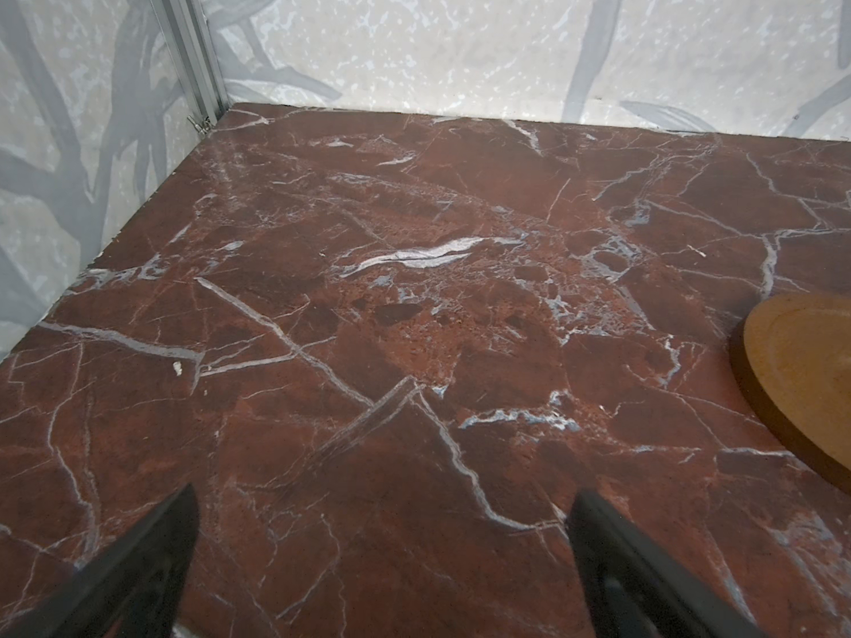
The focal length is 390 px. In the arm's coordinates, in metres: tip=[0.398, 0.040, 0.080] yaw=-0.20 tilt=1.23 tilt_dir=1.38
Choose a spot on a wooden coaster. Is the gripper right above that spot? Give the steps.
Wooden coaster: pixel (832, 364)
Going straight down, the gripper lands at: (385, 579)
Offset right in the picture: about 0.219 m
Offset up in the picture: about 0.076 m
Picture right, in the arm's axes = (cos(yaw), sin(yaw)) = (cos(-0.20), sin(-0.20)) = (0.980, -0.199)
Picture up, in the arm's axes = (-sin(yaw), cos(yaw)) = (0.199, 0.980)
Move = offset right * picture right + offset up * picture up = 0.219 * (0.980, -0.199) + 0.076 * (0.199, 0.980) = (0.230, 0.031) m
New position = tip + move = (0.398, 0.040) + (0.230, 0.031) = (0.628, 0.071) m
Distance to move = sqrt(0.230^2 + 0.031^2) = 0.232 m
Lined up (within 0.02 m)? 0.232 >= 0.02, so no
